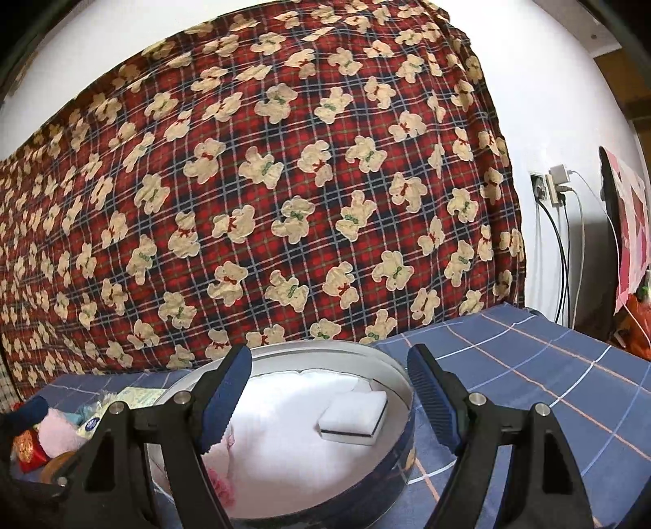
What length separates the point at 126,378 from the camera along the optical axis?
0.369m

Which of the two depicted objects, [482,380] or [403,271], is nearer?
[482,380]

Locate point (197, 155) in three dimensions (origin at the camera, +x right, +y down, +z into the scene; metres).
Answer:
(-0.216, -0.207, 0.335)

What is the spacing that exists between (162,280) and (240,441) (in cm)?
29.6

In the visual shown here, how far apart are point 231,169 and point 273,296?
22.6cm

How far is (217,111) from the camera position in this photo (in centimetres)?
32.6

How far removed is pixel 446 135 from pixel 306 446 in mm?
575

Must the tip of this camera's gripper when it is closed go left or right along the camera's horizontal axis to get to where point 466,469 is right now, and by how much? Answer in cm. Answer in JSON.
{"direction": "right", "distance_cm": 3.4}

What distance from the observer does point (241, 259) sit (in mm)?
388

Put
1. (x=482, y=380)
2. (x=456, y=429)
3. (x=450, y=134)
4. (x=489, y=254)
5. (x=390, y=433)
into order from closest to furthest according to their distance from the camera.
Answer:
(x=456, y=429), (x=390, y=433), (x=482, y=380), (x=450, y=134), (x=489, y=254)

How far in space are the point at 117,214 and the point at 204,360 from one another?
12.71 inches

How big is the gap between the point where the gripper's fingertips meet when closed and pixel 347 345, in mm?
195

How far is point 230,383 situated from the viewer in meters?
0.090

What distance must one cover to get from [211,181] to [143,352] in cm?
35.4

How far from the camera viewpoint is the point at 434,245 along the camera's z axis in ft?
1.411

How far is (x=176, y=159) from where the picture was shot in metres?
0.329

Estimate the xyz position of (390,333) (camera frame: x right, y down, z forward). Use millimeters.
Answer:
(117, 101, 455)

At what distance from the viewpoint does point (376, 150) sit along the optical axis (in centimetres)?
40.1

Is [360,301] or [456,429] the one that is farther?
[360,301]

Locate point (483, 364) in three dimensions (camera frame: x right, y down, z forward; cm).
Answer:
(22.0, 11.9, 29.0)

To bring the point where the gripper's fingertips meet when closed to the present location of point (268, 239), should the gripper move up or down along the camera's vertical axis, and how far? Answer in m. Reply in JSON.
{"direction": "up", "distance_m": 0.103}

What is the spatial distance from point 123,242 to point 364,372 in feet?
1.494

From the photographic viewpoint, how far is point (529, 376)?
0.225 meters

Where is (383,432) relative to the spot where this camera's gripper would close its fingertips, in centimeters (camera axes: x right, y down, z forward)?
(5.1, 11.0, 7.5)

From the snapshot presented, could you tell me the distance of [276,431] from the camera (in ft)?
0.784

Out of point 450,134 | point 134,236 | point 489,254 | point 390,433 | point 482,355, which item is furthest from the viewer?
point 489,254

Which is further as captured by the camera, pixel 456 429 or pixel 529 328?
pixel 529 328
